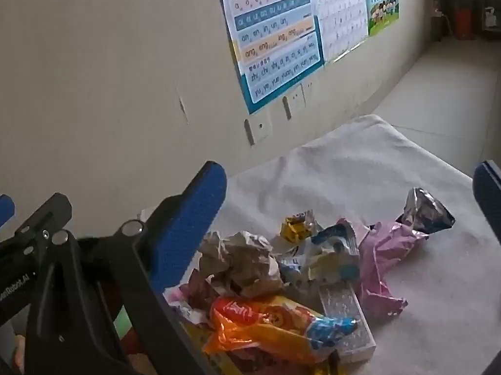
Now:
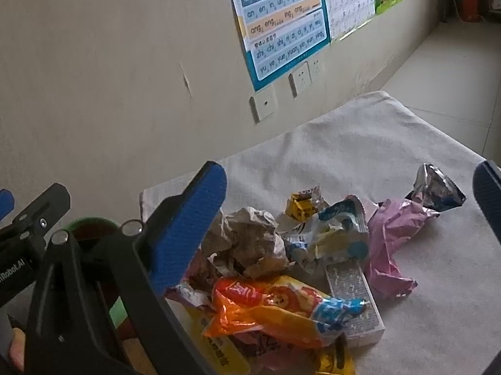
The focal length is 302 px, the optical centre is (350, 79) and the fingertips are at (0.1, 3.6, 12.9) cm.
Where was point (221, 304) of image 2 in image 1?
[219, 323]
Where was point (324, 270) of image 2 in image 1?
[317, 291]
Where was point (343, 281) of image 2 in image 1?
[335, 301]
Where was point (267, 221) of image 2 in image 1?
[262, 245]
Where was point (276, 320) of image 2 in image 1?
[271, 337]
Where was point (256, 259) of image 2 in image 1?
[252, 281]
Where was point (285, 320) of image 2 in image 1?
[280, 337]
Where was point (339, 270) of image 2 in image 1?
[331, 290]
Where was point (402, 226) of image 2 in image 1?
[392, 248]
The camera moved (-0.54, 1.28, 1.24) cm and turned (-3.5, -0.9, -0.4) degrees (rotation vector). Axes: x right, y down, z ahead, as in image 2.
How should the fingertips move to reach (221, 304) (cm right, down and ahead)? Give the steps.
Same point in image 1: (219, 323)
Lens distortion: too large to triangulate
Estimated depth ~ 18.7 cm
Right of the camera ~ -11.1 cm
Down from the camera ~ 19.5 cm
From the fingertips = (right, down, depth) - fingertips = (-11.1, 19.5, 18.7) - (0.1, 3.6, 12.9) = (-11.2, 15.9, 5.8) cm
Would the fingertips close on that exact spot? no
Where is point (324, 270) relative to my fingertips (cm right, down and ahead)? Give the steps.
Same point in image 1: (317, 291)
Lens distortion: too large to triangulate
Estimated depth ~ 26.2 cm
Right of the camera ~ -2.6 cm
Down from the camera ~ 19.6 cm
From the fingertips = (right, down, depth) - fingertips = (-2.6, 19.6, 26.2) - (0.1, 3.6, 12.9) = (-2.7, 16.0, 13.3) cm
Would the fingertips close on that exact spot? no
